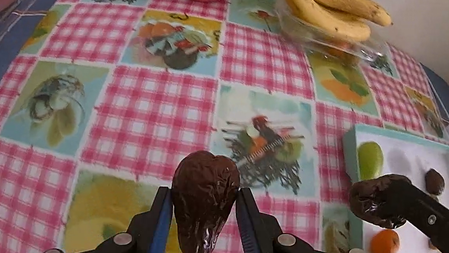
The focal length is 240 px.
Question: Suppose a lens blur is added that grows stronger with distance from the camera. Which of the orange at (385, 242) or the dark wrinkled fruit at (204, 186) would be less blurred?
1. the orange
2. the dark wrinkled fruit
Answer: 2

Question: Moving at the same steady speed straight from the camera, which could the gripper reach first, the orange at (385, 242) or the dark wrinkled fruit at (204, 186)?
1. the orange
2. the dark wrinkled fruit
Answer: 2

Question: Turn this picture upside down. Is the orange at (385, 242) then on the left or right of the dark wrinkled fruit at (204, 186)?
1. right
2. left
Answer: 2

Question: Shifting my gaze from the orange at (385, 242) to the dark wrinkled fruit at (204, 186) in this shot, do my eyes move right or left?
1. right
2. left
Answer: 2

